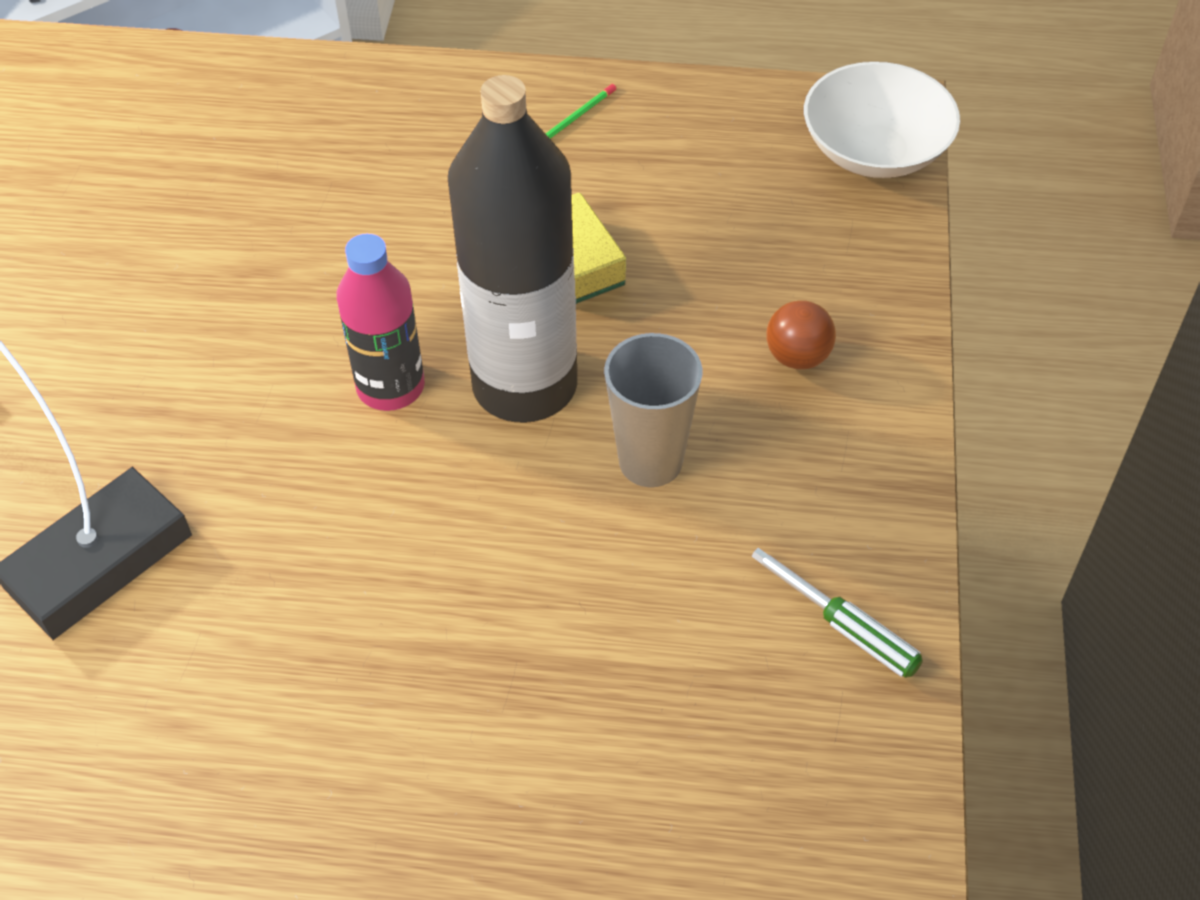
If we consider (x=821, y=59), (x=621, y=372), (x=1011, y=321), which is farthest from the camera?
(x=821, y=59)

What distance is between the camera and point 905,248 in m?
1.412

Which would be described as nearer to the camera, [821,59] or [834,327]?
[834,327]

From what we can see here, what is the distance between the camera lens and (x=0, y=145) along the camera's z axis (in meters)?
1.499

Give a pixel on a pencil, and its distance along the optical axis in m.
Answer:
(581, 110), 1.510 m

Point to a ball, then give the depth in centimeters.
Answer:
[801, 334], 128.8 centimeters

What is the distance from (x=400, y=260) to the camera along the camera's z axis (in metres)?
1.408

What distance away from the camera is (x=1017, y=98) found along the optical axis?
2903 mm

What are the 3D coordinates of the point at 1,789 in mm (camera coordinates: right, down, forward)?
(-416, 236, 1116)

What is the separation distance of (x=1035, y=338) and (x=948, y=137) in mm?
1190

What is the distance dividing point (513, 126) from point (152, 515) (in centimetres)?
40.7

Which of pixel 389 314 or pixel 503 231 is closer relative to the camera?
pixel 503 231

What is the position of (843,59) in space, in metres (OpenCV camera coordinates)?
(0.451, -0.723, 2.970)

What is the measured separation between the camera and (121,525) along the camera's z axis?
1206 mm

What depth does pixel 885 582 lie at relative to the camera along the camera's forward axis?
1.209m

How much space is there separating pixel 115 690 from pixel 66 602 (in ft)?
0.243

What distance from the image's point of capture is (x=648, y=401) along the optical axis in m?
1.257

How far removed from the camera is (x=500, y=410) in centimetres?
129.4

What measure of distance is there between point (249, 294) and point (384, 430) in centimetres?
19.6
